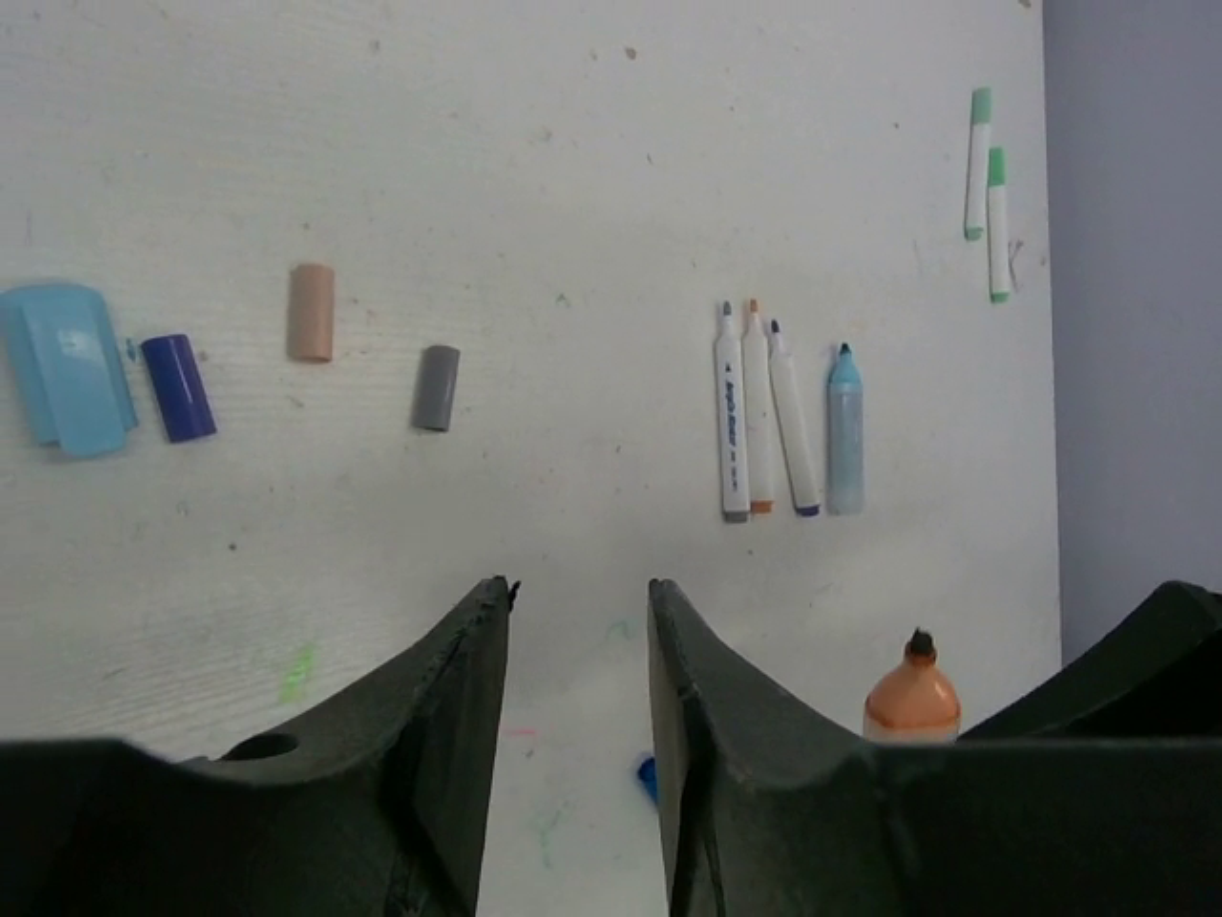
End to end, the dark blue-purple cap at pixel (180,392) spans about 30 mm.
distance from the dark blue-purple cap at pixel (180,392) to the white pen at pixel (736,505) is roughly 251 mm
